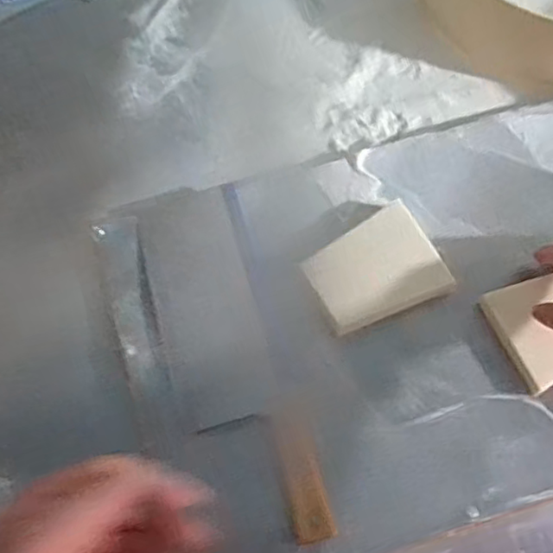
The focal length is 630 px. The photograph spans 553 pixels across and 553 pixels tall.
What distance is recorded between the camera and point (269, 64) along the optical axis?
683 mm

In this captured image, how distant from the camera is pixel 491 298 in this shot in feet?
1.79

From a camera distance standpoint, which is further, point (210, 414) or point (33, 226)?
point (33, 226)

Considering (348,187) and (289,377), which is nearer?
(289,377)

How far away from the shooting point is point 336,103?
660 mm

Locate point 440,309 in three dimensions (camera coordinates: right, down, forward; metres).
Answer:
(0.146, 0.031, 0.562)

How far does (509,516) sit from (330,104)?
0.42 metres

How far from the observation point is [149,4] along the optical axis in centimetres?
70.7

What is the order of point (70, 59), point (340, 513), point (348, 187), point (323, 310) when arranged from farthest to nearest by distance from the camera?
point (70, 59) → point (348, 187) → point (323, 310) → point (340, 513)

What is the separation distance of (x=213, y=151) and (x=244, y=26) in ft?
0.51

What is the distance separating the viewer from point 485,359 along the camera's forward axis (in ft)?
1.81

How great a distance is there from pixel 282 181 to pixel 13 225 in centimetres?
26.4

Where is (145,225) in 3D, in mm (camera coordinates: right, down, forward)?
(-119, -46, 582)

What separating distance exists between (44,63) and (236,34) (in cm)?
20.1

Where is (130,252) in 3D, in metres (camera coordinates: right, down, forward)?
(-0.130, -0.020, 0.569)

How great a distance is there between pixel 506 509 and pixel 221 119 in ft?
1.48

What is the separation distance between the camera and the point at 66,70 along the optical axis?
0.67 metres

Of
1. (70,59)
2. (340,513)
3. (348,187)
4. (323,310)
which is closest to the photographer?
(340,513)

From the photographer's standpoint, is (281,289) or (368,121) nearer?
(281,289)

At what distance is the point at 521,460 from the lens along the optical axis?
0.51 m

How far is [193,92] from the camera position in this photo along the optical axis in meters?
0.67

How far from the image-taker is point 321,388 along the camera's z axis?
20.63 inches

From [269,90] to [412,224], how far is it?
0.721 feet
